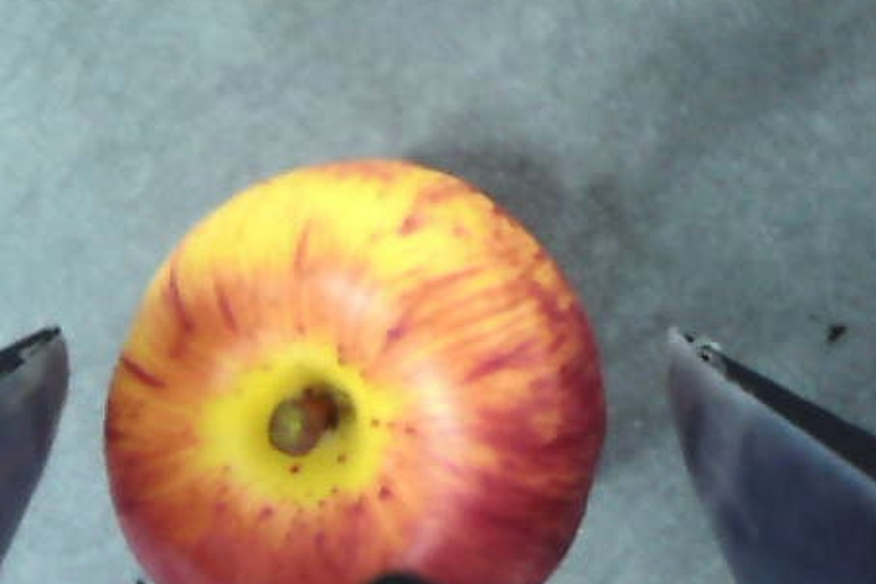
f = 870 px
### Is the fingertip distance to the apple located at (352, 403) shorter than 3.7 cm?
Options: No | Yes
Yes

